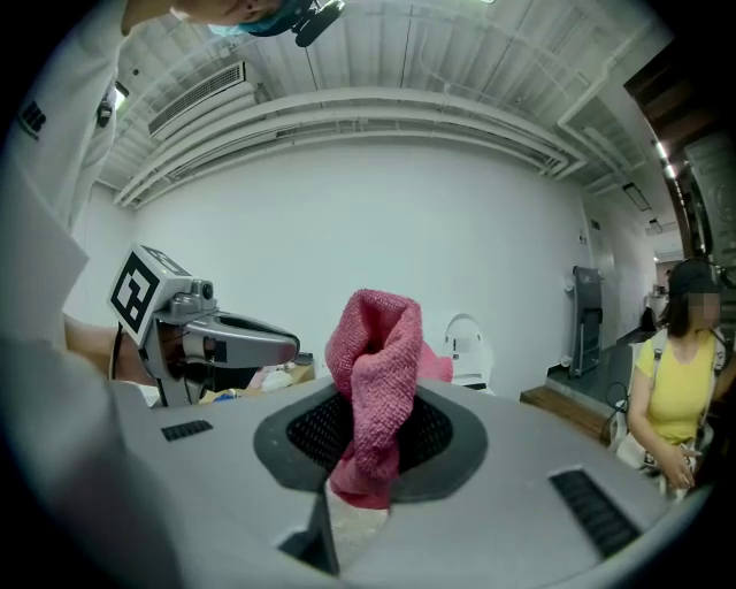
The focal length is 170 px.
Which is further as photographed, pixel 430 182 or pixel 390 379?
pixel 430 182

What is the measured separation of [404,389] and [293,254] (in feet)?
4.629

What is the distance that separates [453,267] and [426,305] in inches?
14.74

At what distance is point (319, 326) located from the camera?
1.271m

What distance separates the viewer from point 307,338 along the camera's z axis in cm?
126.8

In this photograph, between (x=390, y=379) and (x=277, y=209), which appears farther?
(x=277, y=209)

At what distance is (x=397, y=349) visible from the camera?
7.1 centimetres

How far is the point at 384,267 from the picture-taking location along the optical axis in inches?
50.44

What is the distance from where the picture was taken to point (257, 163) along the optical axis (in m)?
1.329

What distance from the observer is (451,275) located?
4.182 ft

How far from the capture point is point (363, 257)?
50.58 inches

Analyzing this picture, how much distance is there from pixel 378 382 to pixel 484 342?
142.3 cm

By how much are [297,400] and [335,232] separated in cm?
134.6

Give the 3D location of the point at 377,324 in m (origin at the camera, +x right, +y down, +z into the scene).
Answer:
(0.004, 0.018, 0.089)

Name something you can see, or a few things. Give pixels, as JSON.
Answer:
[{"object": "cloth", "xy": [376, 351]}]

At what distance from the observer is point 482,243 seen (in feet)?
4.198

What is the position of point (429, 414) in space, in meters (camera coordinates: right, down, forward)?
(0.027, 0.057, 0.068)

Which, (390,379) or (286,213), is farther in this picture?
(286,213)
